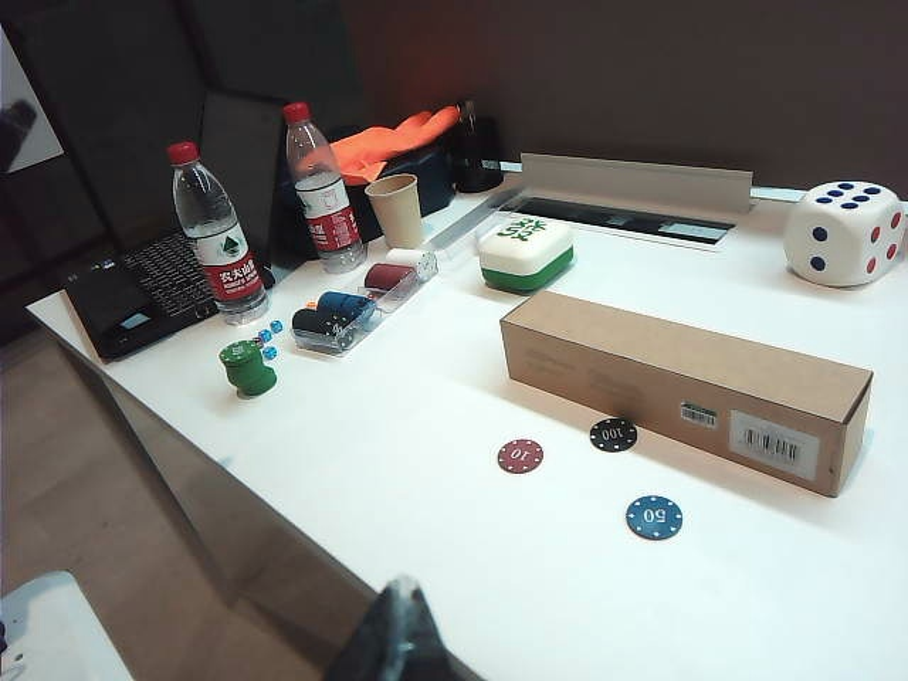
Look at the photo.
The long brown cardboard box located at (681,385) is approximately 9 centimetres in width.
From one end to the other, the long brown cardboard box located at (681,385) is roughly 29 centimetres.
The camera sees the long brown cardboard box located at (681,385) at a depth of 49 centimetres.
Seen from the camera, the white bench located at (427,470) lies at a depth of 55 centimetres.
